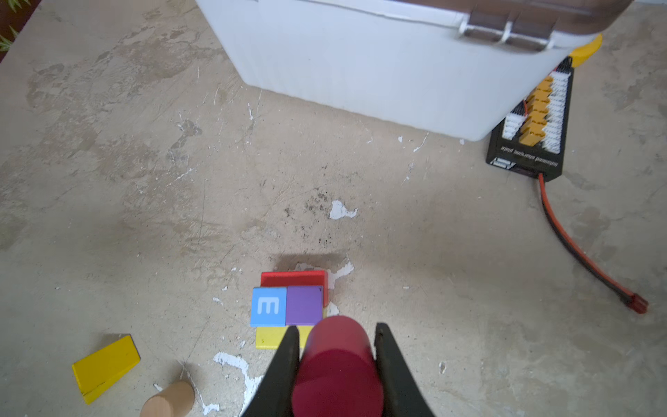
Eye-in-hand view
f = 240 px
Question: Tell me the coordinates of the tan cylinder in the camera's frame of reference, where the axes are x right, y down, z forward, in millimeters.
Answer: (-135, 154, 197)

